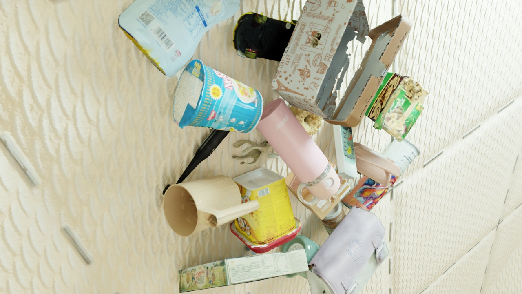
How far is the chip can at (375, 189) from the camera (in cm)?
91.6
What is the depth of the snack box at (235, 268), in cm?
70.6
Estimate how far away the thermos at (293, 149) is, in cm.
66.9
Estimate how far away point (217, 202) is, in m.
0.565
